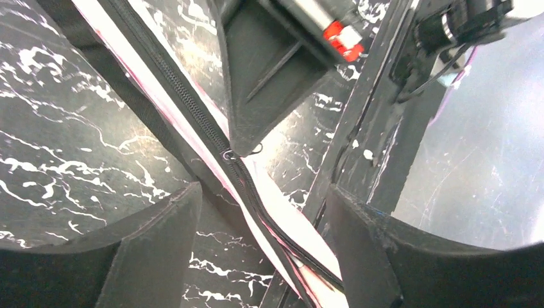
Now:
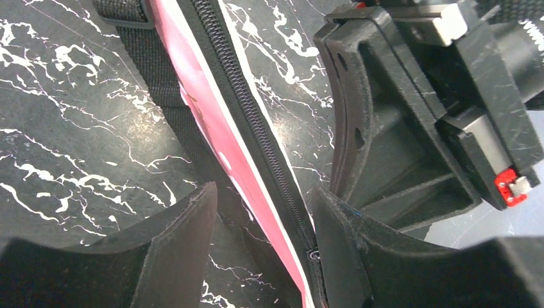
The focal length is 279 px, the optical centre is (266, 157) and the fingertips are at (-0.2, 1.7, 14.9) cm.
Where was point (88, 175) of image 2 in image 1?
[67, 162]
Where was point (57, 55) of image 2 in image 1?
[21, 58]
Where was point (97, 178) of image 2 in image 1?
[75, 164]
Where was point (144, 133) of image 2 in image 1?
[112, 119]
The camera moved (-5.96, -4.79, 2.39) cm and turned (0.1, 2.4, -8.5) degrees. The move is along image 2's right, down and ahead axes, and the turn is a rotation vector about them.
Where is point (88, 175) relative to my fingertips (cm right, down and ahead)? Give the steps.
In image 1: (67, 162)
Lens distortion: small
Corrected for the turn = (67, 162) rotated by (-0.1, -2.4, 8.5) degrees = (50, 131)
Shift in y = 131 − 175 = -44 px
Pixels from centre = 131 − 157 = -26 px
Depth = (focal length × move down − pixels from centre × move ahead) ÷ shift = (279 × (-4.79) − (-26) × 2.39) ÷ (-44) = (-1336.41 − (-62.14)) ÷ (-44) = -1274.27 ÷ (-44) = 29.0 cm
Right of the camera ≈ -18.7 cm
Down from the camera ≈ 1.9 cm
From the fingertips = (right, down, depth) − fingertips = (-18.7, 1.9, 29.0) − (-0.2, 1.7, 14.9) = (-18.5, 0.2, 14.1) cm
If I closed now, would that point be between the fingertips? no
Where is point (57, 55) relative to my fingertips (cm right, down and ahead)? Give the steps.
In image 1: (21, 58)
Lens distortion: small
Corrected for the turn = (21, 58) rotated by (-0.1, -2.4, 8.5) degrees = (18, 18)
Shift in x = 18 − 57 = -39 px
Pixels from centre = 18 − 266 = -248 px
Depth = (focal length × move right − pixels from centre × move ahead) ÷ shift = (279 × (-5.96) − (-248) × 2.39) ÷ (-39) = (-1662.84 − (-592.72)) ÷ (-39) = -1070.12 ÷ (-39) = 27.4 cm
Right of the camera ≈ -20.9 cm
Down from the camera ≈ -10.1 cm
From the fingertips = (right, down, depth) − fingertips = (-20.9, -10.1, 27.4) − (-0.2, 1.7, 14.9) = (-20.7, -11.8, 12.5) cm
If I closed now, would that point be between the fingertips? no
